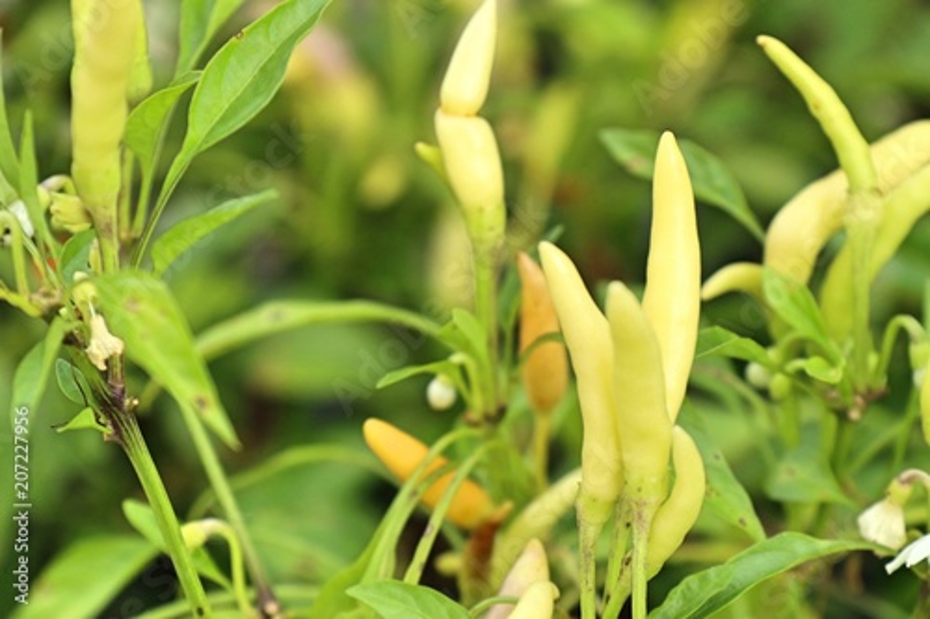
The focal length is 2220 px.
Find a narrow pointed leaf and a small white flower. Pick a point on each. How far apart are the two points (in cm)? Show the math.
Narrow pointed leaf: at (162, 344), depth ≈ 36.4 cm
Small white flower: at (103, 342), depth ≈ 38.4 cm
Difference across the image ≈ 1.3 cm
Depth difference = 38.4 - 36.4 = 2.0 cm
Straight-line distance = sqrt(difference across the image^2 + depth difference^2) = sqrt(1.3^2 + 2.0^2) = 2.4 cm
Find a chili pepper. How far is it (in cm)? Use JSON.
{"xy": [672, 270], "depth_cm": 39.8}
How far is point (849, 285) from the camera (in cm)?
46.6
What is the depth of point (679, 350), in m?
0.40
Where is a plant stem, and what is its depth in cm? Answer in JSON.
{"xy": [160, 508], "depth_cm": 40.0}
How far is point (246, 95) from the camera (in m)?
0.41
